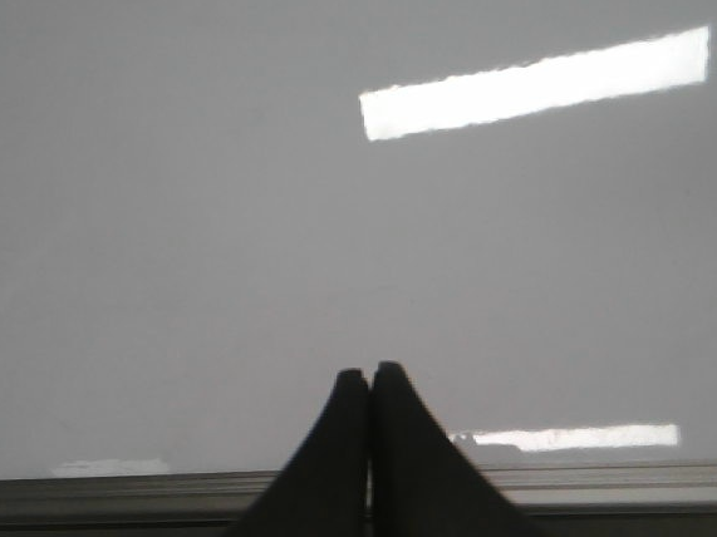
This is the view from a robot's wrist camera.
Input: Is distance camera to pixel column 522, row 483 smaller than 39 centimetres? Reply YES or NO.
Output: YES
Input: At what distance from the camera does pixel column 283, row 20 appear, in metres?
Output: 0.370 metres
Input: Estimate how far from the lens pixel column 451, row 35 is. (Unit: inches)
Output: 13.5 inches
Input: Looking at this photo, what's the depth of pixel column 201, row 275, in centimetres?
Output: 34.3 centimetres
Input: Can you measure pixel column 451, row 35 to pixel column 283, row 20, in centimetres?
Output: 10.3 centimetres
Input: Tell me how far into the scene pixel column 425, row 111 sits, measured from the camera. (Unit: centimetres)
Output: 33.7 centimetres
